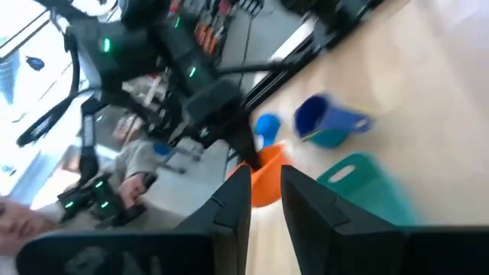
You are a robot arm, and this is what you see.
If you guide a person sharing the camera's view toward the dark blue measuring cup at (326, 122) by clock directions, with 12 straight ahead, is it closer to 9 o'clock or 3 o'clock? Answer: 3 o'clock
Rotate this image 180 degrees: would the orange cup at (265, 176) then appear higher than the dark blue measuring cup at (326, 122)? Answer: yes
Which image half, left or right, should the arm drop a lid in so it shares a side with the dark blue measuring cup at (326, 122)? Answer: right
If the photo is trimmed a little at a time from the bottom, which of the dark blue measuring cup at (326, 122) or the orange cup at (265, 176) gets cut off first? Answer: the orange cup
